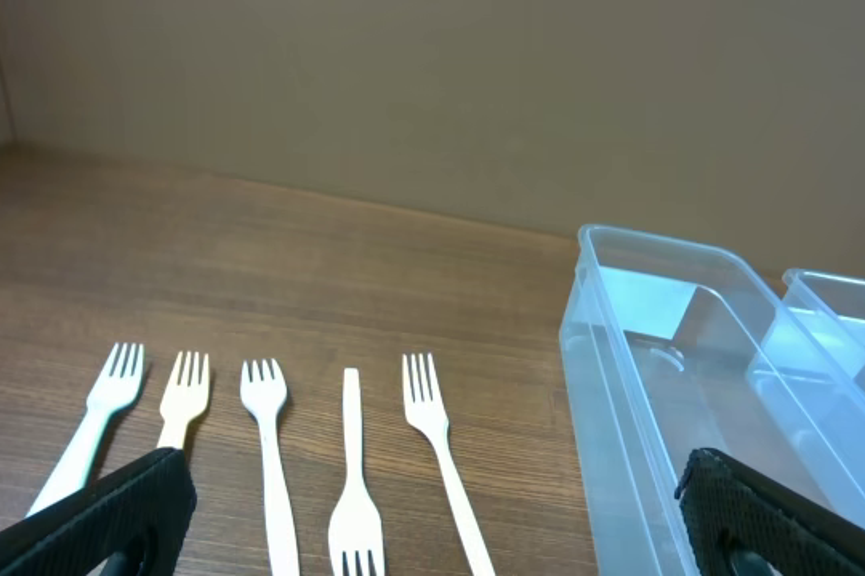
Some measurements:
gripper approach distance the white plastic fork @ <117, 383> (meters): 0.19
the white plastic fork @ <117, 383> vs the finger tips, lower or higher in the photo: higher
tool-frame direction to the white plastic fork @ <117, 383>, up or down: down
